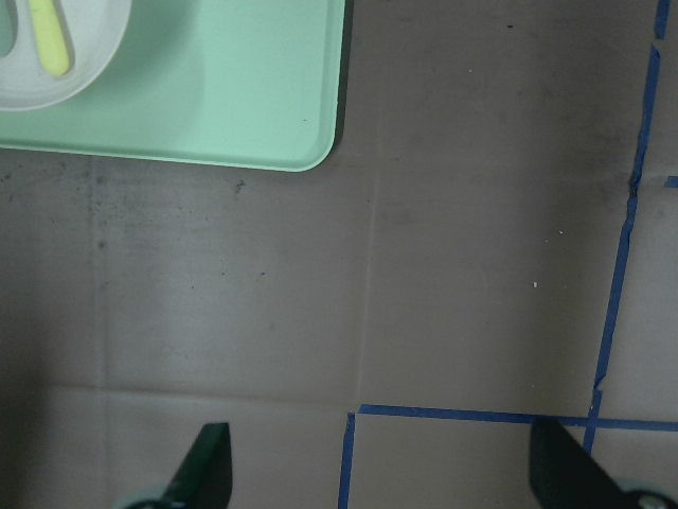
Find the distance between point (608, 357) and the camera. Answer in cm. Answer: 47.1 cm.
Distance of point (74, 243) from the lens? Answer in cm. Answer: 44.7 cm.
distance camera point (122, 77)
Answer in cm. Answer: 41.9 cm.
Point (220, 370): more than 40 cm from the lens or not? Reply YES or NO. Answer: YES.
